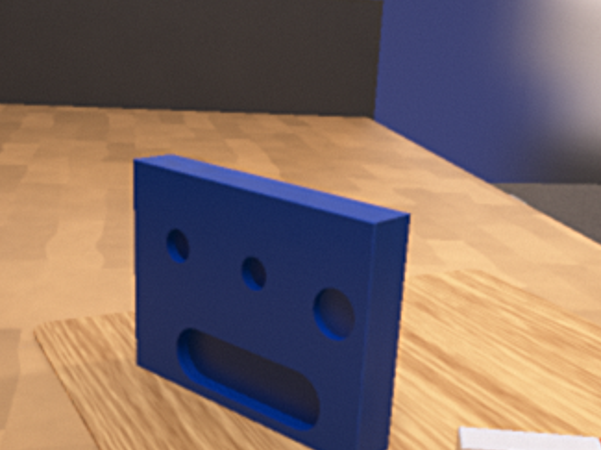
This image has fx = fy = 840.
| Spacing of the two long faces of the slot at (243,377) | 1.2 in |
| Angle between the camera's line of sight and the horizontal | 15° |
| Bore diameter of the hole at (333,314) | 1.0 in |
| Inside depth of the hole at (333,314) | 0.2 in |
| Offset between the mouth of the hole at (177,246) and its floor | 0.2 in |
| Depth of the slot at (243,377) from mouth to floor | 0.3 in |
